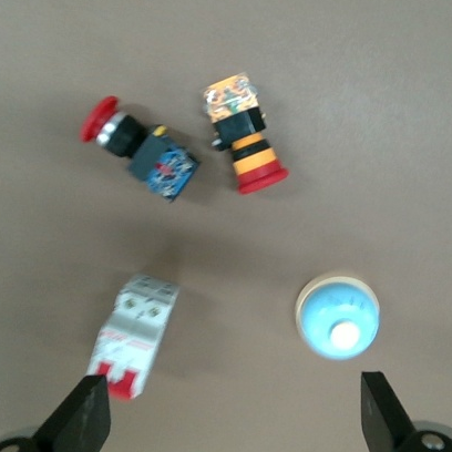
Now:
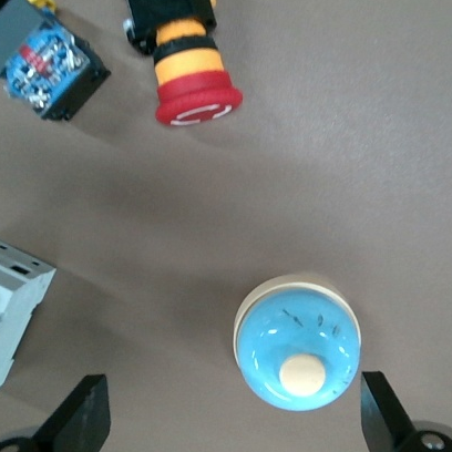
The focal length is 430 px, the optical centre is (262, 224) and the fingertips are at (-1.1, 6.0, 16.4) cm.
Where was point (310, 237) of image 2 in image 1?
[339, 247]
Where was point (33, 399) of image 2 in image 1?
[173, 370]
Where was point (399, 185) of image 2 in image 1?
[392, 208]
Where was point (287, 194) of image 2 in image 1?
[321, 223]
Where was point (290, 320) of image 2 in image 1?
[332, 303]
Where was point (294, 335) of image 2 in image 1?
[336, 312]
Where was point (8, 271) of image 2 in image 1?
[161, 294]
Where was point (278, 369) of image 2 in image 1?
[329, 334]
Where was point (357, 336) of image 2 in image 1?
[376, 307]
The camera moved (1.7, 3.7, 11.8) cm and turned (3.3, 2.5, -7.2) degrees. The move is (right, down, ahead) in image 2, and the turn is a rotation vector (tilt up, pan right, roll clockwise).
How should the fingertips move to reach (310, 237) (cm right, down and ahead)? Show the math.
Same point in image 1: (339, 247)
Lens distortion: small
With the camera's turn undone = (339, 247) rotated by (-3.3, -2.5, 7.2) degrees = (315, 280)
Disparity in y = 280 - 237 = 43 px
Pixels from centre = 280 - 224 = 56 px
Depth = (focal length * move down - pixels from centre * move ahead) / disparity = (430 * 3.7 - 56 * 11.8) / 43 = (1591 - 660.8) / 43 = 930.2 / 43 = 21.6 cm
Right of the camera = (x - centre x) * depth / focal length = (310 - 262) * 21.6 / 430 = 2.4 cm
Down from the camera = (y - centre y) * depth / focal length = (237 - 224) * 21.6 / 430 = 0.7 cm
Offset = (right, down, depth) - fingertips = (2.4, 0.7, 21.6) - (-1.1, 6.0, 16.4) = (3.5, -5.3, 5.2) cm
Would closing now pinch that exact spot? no
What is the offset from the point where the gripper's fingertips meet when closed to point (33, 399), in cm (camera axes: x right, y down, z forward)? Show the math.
Same point in image 1: (173, 370)
Lens distortion: small
With the camera's turn undone = (173, 370) rotated by (-3.3, -2.5, 7.2) degrees = (131, 386)
Disparity in x = 131 - 33 = 98 px
Pixels from centre = 131 - 262 = -131 px
Depth = (focal length * move right - pixels from centre * move ahead) / disparity = (430 * 1.7 - (-131) * 11.8) / 98 = (731 - (-1545.8)) / 98 = 2276.8 / 98 = 23.2 cm
Right of the camera ~ -12.5 cm
Down from the camera ~ 9.6 cm
Offset = (right, down, depth) - fingertips = (-12.5, 9.6, 23.2) - (-1.1, 6.0, 16.4) = (-11.4, 3.6, 6.8) cm
Would closing now pinch that exact spot? no
